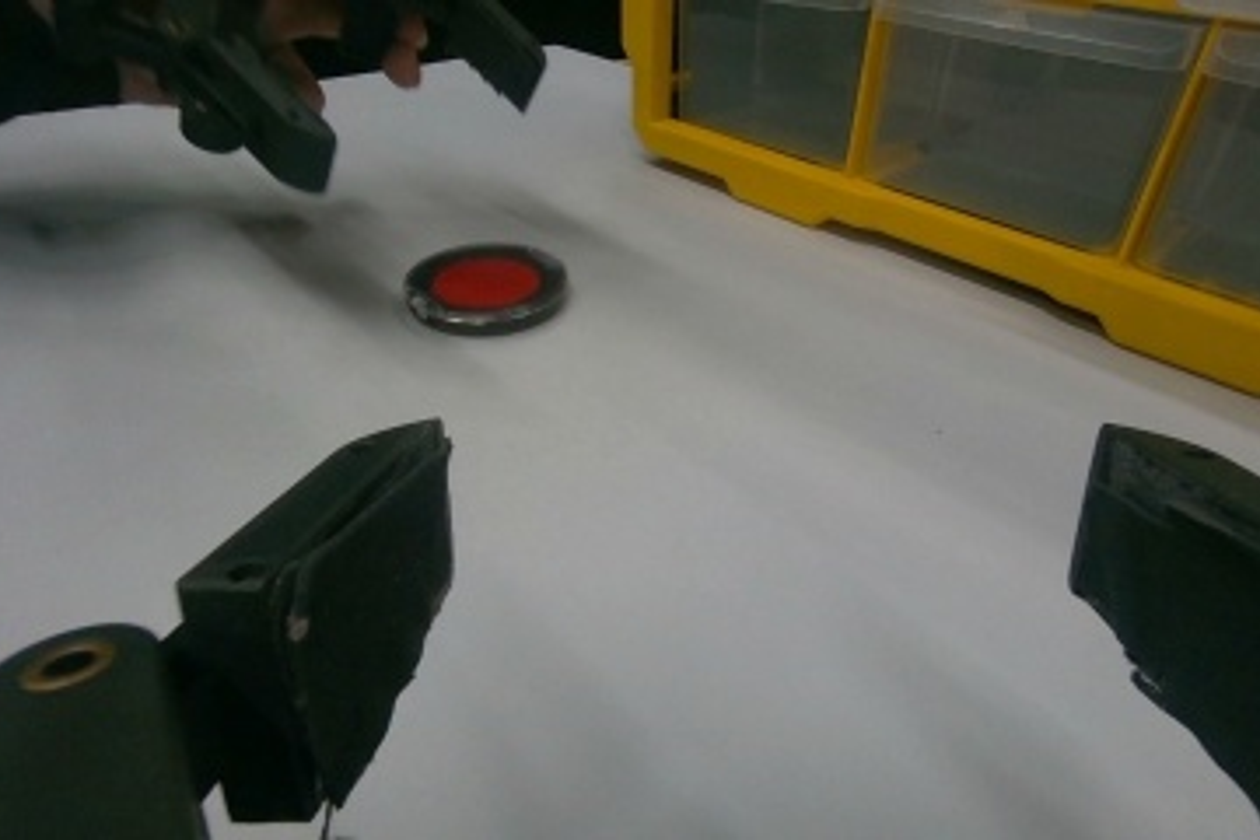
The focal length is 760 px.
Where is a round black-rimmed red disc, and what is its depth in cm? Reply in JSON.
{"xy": [488, 288], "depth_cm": 28.5}
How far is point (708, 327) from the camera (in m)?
0.284
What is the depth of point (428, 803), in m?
0.141
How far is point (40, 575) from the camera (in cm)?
18.2
